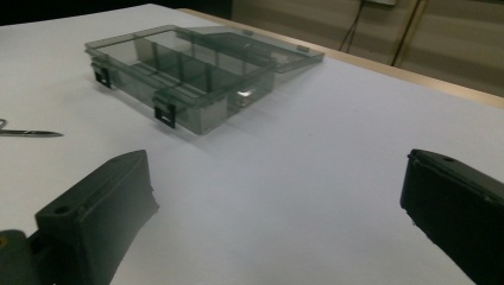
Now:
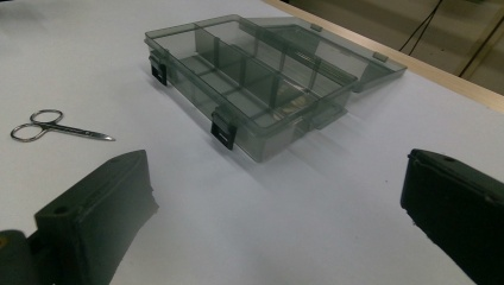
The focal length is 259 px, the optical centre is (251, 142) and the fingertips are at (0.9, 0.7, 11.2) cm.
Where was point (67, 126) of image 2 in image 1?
[12, 130]
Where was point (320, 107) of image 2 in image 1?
[246, 82]
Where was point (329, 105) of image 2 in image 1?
[255, 80]
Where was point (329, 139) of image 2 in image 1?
[262, 112]
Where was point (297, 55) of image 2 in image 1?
[229, 51]
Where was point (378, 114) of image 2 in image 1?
[303, 90]
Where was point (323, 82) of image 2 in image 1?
[252, 69]
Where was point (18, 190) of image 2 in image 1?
out of view
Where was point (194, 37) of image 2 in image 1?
[134, 46]
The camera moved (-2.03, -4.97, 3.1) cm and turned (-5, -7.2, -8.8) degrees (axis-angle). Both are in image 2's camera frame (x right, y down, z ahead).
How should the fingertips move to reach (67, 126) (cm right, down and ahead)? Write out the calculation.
In image 1: (12, 130)
Lens distortion: small
With the camera's turn undone = (12, 130) rotated by (5, 7.2, 8.8) degrees = (69, 78)
Disparity in y = 78 − 126 = -48 px
Pixels from centre = 78 − 142 = -64 px
Depth = (focal length × move down − pixels from centre × move ahead) ÷ disparity = (259 × (-4.97) − (-64) × 3.1) ÷ (-48) = (-1287.23 − (-198.4)) ÷ (-48) = -1088.83 ÷ (-48) = 22.7 cm
Right of the camera ≈ -16.3 cm
Down from the camera ≈ -1.4 cm
From the fingertips = (right, down, depth) − fingertips = (-16.3, -1.4, 22.7) − (0.9, 0.7, 11.2) = (-17.2, -2.1, 11.5) cm
Between the fingers? no
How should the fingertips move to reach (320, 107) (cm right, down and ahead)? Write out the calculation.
In image 1: (246, 82)
Lens distortion: small
With the camera's turn undone = (246, 82) rotated by (5, 7.2, 8.8) degrees = (290, 60)
Disparity in y = 60 − 107 = -47 px
Pixels from centre = 60 − 142 = -82 px
Depth = (focal length × move down − pixels from centre × move ahead) ÷ disparity = (259 × (-4.97) − (-82) × 3.1) ÷ (-47) = (-1287.23 − (-254.2)) ÷ (-47) = -1033.03 ÷ (-47) = 22.0 cm
Right of the camera = (x − centre x) × depth ÷ focal length = (320 − 251) × 22.0 ÷ 259 = 5.9 cm
Down from the camera = (y − centre y) × depth ÷ focal length = (107 − 142) × 22.0 ÷ 259 = -3.0 cm
From the fingertips = (right, down, depth) − fingertips = (5.9, -3.0, 22.0) − (0.9, 0.7, 11.2) = (5.0, -3.7, 10.8) cm
Between the fingers? no
